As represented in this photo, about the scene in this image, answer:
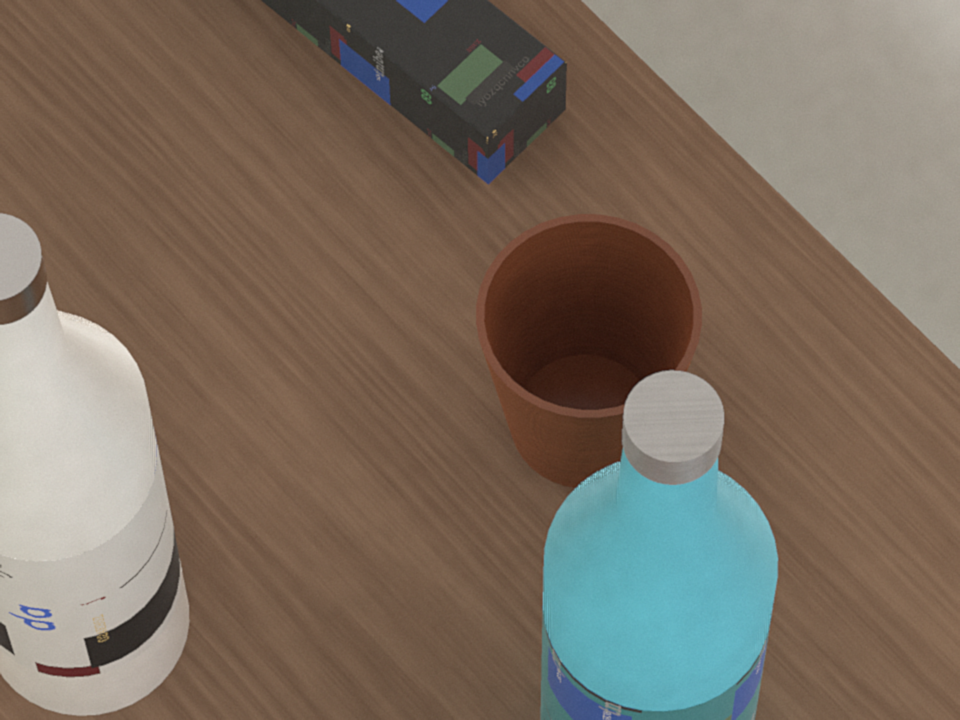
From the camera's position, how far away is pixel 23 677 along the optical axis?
4.742 feet

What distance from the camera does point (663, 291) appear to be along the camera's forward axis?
146.1 centimetres

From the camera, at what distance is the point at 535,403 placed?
4.650ft

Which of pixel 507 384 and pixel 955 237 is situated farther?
pixel 955 237

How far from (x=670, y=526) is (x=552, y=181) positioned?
0.359 meters

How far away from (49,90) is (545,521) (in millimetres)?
270

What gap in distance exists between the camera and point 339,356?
1.528 metres

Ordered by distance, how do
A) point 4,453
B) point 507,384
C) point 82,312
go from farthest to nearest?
1. point 82,312
2. point 507,384
3. point 4,453

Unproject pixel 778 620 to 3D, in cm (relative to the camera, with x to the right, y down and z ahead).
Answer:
(11.1, 9.7, 148.0)

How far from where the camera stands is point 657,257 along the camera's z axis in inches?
57.08

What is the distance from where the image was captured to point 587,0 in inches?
77.44

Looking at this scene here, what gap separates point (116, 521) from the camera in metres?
1.327

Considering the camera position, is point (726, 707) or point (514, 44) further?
point (514, 44)

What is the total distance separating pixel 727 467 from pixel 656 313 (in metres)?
0.072

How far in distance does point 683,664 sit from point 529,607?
216mm

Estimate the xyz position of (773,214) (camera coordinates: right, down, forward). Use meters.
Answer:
(0.115, -0.057, 1.553)

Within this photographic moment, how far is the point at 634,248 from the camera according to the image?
145.5 cm
